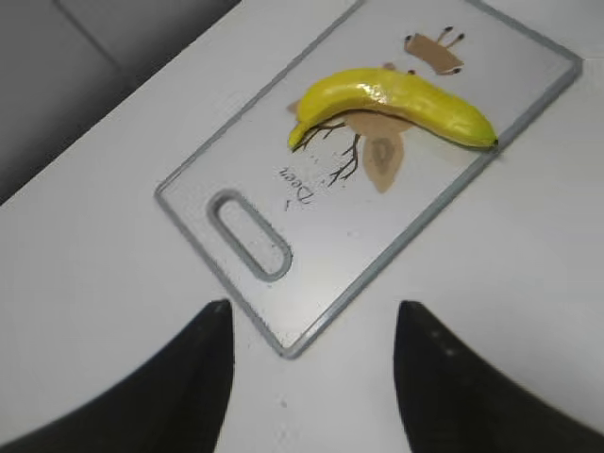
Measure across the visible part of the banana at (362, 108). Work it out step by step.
Actual span ≈ 16.0 cm
Edges: (297, 109), (473, 107)
Span in the image = √((473 − 297)² + (109 − 107)²) = 176 px
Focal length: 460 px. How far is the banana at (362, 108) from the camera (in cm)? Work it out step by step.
Depth = focal length × actual span ÷ span in the image = 460 × 16.0 ÷ 176 = 41.8 cm
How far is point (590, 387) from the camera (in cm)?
33.4
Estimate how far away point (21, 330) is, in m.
0.48
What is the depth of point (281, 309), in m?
0.41
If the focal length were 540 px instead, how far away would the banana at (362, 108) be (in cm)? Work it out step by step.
Depth = focal length × actual span ÷ span in the image = 540 × 16.0 ÷ 176 = 49.1 cm
